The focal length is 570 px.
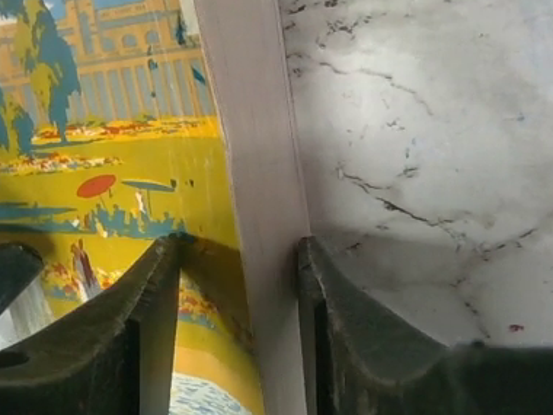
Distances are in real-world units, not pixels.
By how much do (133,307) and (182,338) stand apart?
2.43 inches

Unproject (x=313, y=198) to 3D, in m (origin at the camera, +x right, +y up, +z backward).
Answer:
(0.010, 0.002, -0.149)

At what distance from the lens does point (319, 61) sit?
13.5 centimetres

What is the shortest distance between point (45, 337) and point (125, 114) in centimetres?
7.0

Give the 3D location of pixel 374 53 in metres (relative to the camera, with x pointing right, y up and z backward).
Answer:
(0.022, 0.035, -0.127)

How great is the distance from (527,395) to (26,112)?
0.16 meters

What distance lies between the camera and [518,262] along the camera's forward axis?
124mm

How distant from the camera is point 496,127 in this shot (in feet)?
0.39

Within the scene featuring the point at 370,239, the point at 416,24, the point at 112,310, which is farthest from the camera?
the point at 370,239

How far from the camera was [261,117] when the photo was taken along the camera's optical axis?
13.4cm

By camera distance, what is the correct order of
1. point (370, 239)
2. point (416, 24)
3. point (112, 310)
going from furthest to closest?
point (370, 239) → point (416, 24) → point (112, 310)

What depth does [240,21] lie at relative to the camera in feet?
0.42

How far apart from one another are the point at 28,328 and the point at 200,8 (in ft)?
0.47

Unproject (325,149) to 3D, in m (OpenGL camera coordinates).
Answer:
(0.012, 0.015, -0.142)

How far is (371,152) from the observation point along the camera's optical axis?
135 millimetres

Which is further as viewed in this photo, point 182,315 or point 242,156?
point 182,315

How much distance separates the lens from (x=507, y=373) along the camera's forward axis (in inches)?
1.34

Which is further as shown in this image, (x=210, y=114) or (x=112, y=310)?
(x=210, y=114)

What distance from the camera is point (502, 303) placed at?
0.13m

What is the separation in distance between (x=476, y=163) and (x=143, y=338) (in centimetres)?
7.7

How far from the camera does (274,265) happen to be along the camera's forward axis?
0.14 meters

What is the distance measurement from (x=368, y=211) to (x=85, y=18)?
0.279 ft
